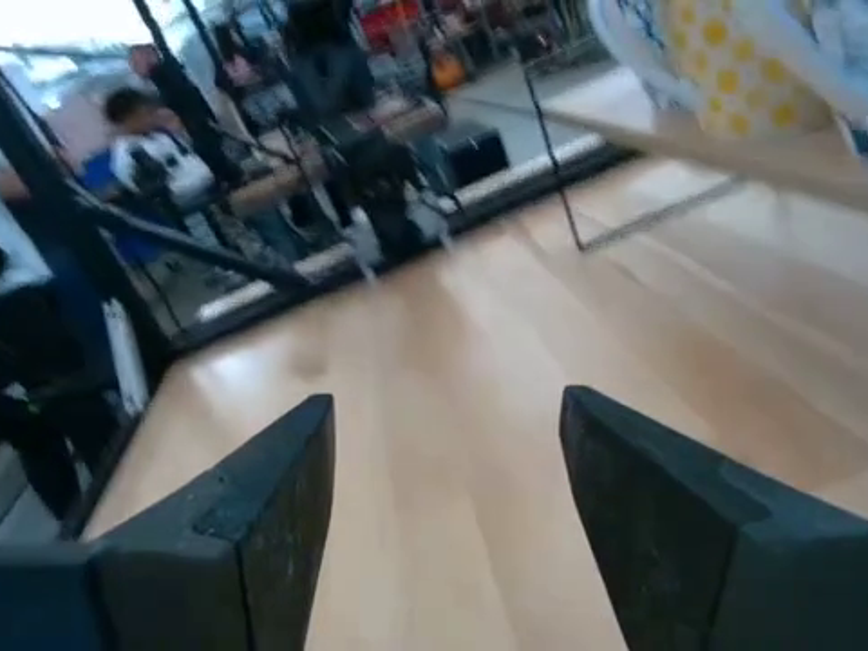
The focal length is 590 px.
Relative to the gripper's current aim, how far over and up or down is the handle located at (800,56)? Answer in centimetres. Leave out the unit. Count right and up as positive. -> 13, 7
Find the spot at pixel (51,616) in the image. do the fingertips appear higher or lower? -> higher
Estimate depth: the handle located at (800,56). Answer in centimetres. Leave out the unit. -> 20
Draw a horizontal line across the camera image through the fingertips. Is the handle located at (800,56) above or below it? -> above
